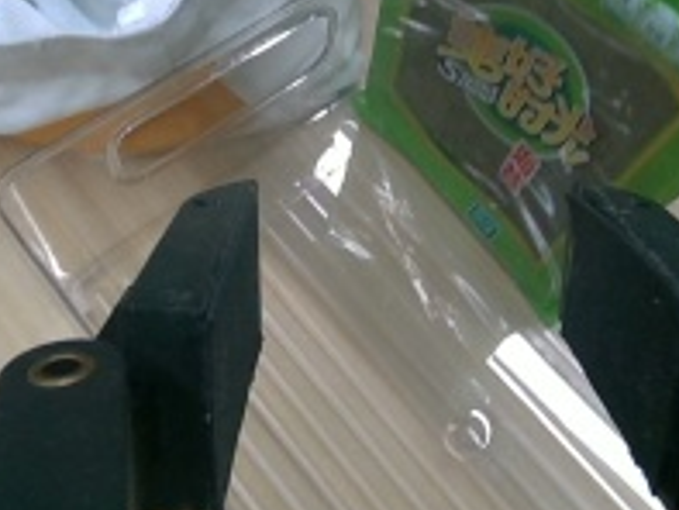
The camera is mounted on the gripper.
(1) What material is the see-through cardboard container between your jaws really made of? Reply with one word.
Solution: Plastic
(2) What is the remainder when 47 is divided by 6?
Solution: The remainder is 5, since 6 times 7 is 42.
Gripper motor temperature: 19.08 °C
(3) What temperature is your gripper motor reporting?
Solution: The gripper motor is reporting 19.08 °C.
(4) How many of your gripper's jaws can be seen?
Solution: Two jaws
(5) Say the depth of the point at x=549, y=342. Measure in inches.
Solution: 10.7 inches
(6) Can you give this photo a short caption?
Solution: Gripper over clear plastic packaging
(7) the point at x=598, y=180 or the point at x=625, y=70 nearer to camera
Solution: The point at x=625, y=70
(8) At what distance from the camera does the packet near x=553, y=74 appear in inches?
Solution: 7.7 inches
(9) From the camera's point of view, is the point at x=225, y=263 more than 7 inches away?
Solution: No
